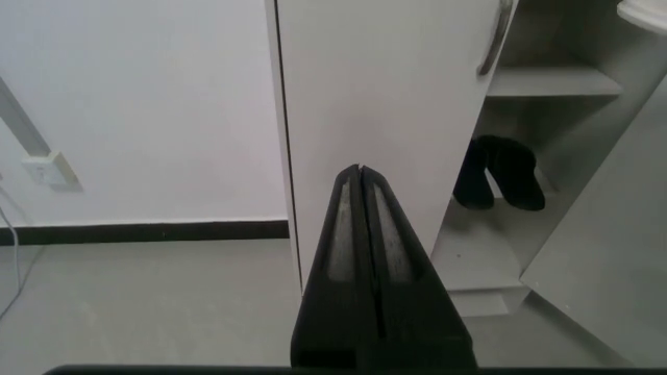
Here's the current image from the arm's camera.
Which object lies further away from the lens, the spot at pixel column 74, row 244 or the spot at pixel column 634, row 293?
The spot at pixel column 74, row 244.
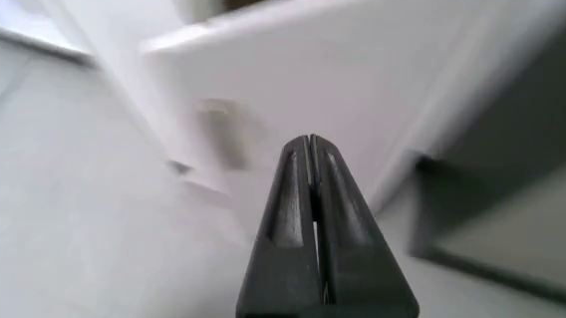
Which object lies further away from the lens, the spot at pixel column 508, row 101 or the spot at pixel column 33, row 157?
The spot at pixel column 33, row 157.
